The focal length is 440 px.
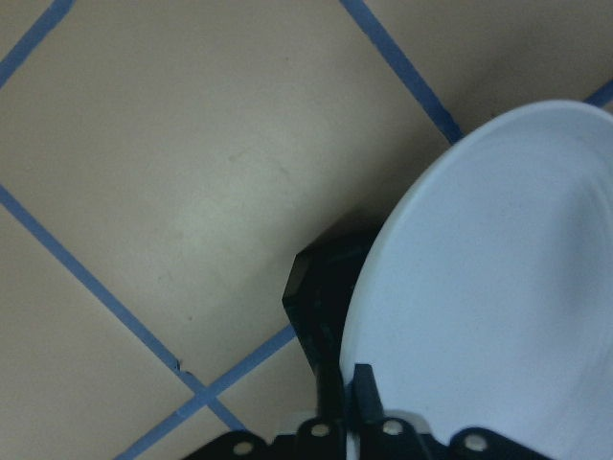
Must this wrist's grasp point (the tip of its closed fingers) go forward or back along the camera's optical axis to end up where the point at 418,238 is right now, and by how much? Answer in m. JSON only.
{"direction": "forward", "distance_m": 0.024}

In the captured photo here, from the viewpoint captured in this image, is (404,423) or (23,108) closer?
(404,423)

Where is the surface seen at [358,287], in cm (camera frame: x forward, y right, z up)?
(17.2, 1.9, -2.2)

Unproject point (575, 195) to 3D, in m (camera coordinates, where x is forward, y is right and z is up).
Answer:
(0.213, 0.127, 0.017)

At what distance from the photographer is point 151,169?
10.94 inches

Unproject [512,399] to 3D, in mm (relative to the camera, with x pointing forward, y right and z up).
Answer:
(221, 101, -83)

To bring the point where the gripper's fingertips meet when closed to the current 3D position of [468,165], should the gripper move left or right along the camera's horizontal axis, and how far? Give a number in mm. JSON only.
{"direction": "right", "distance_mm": 53}

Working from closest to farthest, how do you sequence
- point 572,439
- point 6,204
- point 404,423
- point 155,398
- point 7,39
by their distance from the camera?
point 404,423, point 572,439, point 7,39, point 6,204, point 155,398

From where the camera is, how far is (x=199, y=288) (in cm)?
29.6

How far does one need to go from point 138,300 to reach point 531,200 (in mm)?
245

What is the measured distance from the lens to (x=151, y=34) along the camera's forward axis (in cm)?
25.9

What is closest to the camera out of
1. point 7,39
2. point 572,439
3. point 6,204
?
point 572,439

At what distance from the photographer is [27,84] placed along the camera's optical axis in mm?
270

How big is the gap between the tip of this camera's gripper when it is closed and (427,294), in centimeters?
5.9

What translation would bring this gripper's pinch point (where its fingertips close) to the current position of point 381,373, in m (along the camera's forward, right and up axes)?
(0.027, 0.018, -0.002)

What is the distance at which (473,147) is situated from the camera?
0.177 m

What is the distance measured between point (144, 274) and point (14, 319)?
10.1cm

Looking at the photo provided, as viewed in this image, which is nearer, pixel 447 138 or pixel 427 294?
pixel 427 294

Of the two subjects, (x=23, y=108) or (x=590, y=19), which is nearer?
(x=590, y=19)

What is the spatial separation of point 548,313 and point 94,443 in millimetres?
323

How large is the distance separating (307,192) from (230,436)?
18.6cm

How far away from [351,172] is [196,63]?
11.2 centimetres

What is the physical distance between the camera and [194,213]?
0.934 feet

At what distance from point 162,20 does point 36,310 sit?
0.210 m

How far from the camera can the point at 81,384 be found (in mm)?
318

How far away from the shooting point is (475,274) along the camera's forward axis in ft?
0.665

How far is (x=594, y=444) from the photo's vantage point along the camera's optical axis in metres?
0.232
